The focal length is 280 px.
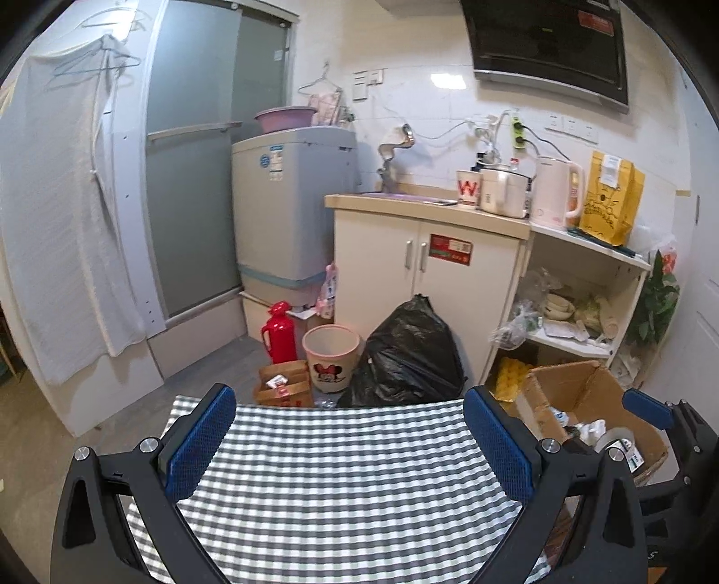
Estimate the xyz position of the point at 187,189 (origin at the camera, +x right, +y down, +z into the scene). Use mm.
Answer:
(-745, -548, 1041)

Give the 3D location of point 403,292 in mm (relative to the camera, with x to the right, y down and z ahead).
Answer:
(203, -58, 1016)

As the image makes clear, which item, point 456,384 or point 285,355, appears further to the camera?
point 285,355

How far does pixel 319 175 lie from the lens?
41.61 inches

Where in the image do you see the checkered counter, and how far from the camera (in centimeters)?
[341, 471], 35.5 centimeters

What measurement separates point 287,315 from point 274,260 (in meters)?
0.257

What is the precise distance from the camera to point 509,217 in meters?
0.745

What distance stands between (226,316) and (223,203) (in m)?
0.613

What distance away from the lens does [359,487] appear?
1.079 feet

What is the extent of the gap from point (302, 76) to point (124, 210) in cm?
129.1

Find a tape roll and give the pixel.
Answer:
[616, 435]

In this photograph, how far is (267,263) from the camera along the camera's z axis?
3.997 ft

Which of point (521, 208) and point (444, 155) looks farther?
point (444, 155)

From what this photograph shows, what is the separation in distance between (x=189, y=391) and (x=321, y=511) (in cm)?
112.2

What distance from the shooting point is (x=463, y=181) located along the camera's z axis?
0.775 metres

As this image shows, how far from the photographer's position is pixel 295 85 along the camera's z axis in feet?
4.272

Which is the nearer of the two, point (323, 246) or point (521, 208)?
point (521, 208)

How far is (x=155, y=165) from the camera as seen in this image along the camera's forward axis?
86.5cm

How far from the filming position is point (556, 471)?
0.173ft
